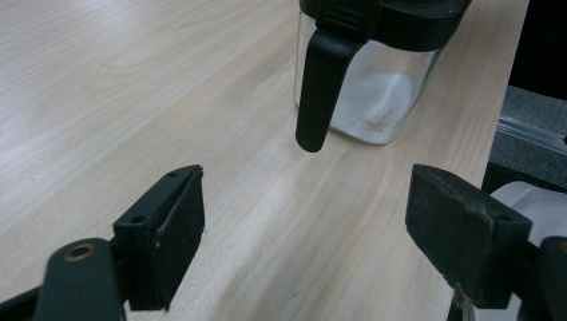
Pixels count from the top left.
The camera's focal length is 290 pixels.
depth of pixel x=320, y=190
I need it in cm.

16

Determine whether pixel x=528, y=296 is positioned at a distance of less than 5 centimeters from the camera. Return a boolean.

False

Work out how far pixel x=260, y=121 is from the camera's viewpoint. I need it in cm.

19

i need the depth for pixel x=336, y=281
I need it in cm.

13

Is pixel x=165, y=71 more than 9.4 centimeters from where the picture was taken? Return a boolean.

True

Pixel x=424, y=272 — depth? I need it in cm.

14

